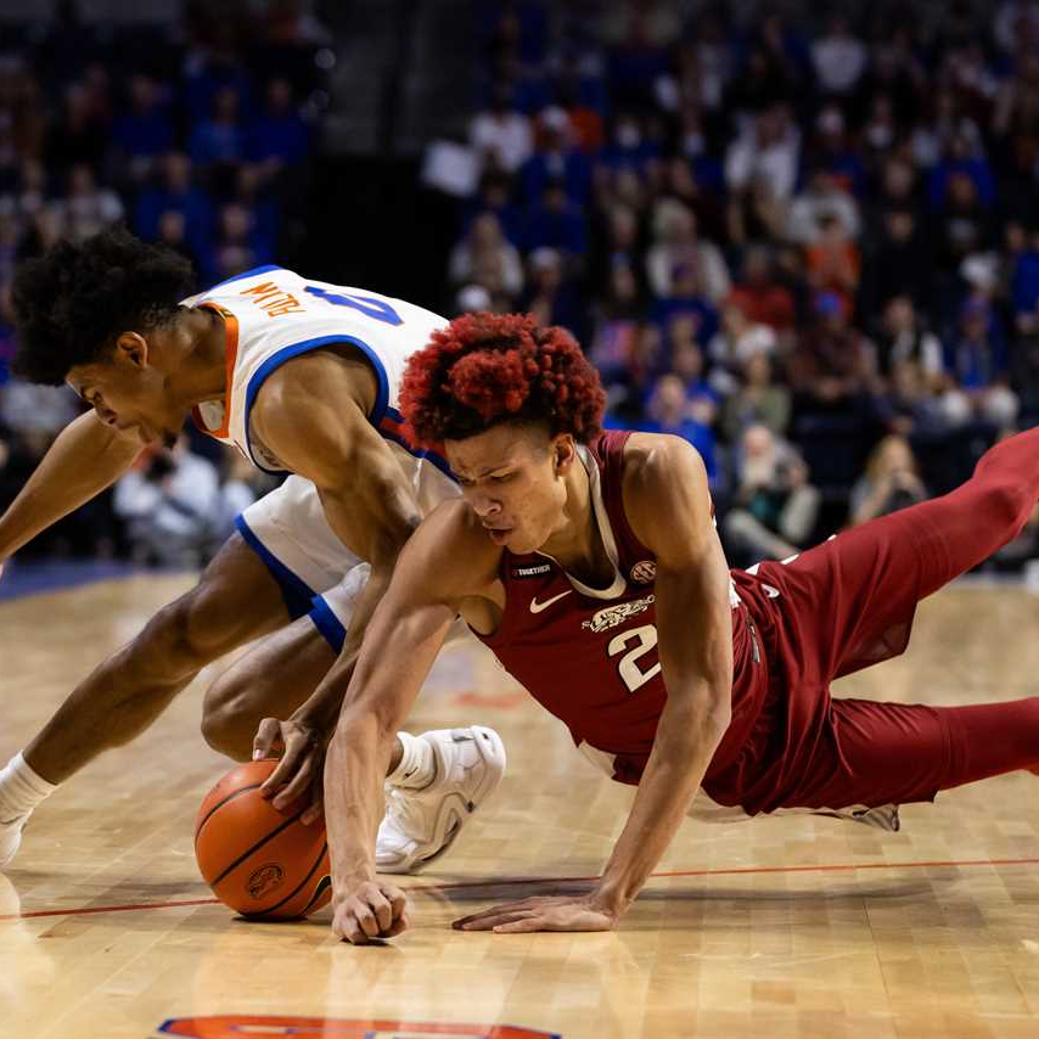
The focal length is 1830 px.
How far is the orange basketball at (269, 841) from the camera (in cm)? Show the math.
Edge pixels: (261, 760), (261, 920)
Actual span ~ 30.2 cm
Span in the image = 920 - 760 = 160 px
Depth = focal length * actual span / span in the image = 1830 * 30.2 / 160 = 345.4 cm
